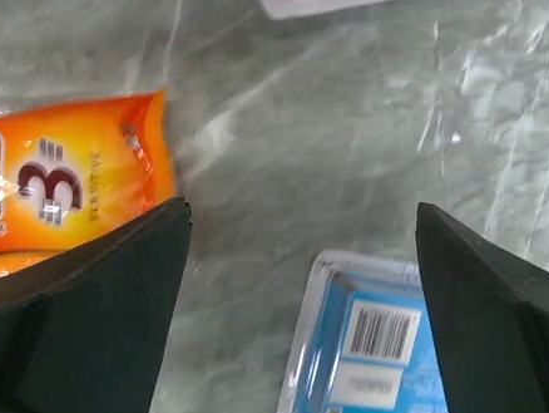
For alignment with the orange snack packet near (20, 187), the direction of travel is left.
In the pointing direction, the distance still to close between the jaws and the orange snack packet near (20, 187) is 11 mm.
